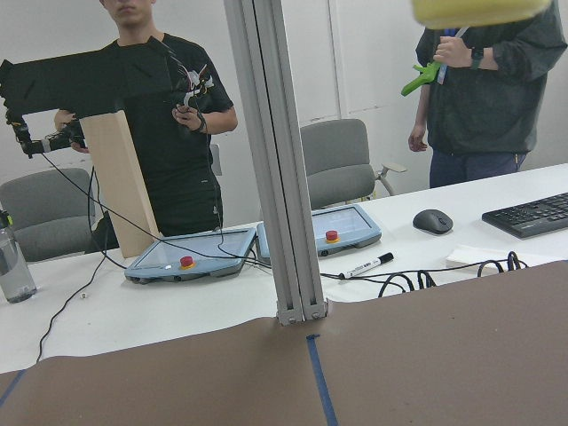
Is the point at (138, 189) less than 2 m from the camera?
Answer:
Yep.
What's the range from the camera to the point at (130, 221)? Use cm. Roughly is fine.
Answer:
Depth: 117 cm.
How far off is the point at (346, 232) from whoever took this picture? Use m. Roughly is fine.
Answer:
1.04 m from the camera.
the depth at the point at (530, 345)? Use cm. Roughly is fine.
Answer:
The point at (530, 345) sits about 47 cm away.
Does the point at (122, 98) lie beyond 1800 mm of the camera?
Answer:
Nope.
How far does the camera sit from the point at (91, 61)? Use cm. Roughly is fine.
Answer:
The depth is 103 cm.
